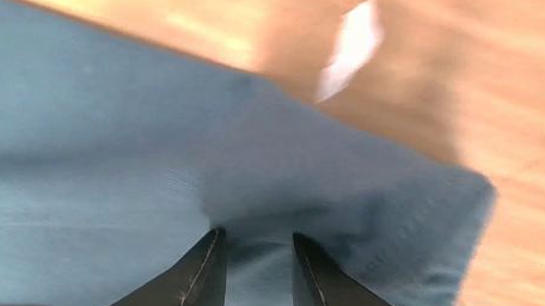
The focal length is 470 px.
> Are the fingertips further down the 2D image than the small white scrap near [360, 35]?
Yes.
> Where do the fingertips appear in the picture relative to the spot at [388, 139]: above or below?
Below.
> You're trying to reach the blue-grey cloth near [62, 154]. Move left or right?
Left.
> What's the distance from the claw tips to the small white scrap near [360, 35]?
~70 mm.
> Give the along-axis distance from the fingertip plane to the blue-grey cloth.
~22 mm.
